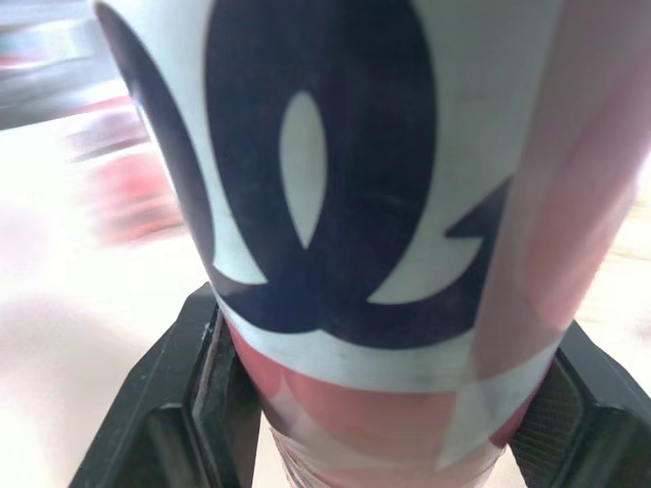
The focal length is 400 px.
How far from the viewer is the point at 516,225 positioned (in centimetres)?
4.6

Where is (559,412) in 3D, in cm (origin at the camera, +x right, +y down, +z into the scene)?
(3.6, 2.6, 6.1)

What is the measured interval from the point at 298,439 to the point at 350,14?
6.2 cm

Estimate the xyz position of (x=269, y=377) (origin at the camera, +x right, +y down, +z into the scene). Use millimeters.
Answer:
(-9, 20, 61)

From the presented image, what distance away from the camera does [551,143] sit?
4.1 cm

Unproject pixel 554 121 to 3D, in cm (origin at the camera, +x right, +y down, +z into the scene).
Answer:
(2.3, -1.3, 4.0)

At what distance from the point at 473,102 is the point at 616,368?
5.1 centimetres

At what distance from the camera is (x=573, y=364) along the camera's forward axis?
0.061m

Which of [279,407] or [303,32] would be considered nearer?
[303,32]

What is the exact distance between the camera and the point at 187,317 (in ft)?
0.224

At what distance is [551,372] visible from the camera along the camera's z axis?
0.063 metres

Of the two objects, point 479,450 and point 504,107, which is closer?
point 504,107

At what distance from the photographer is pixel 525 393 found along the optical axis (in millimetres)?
62

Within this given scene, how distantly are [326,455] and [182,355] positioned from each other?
2.9 centimetres

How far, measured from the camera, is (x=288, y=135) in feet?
0.142

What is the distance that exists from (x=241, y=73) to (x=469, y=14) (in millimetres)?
23

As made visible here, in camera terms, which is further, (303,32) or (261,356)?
(261,356)

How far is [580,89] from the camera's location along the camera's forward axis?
0.039 m

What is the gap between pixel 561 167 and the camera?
43 millimetres

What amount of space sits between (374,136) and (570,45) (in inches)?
0.76
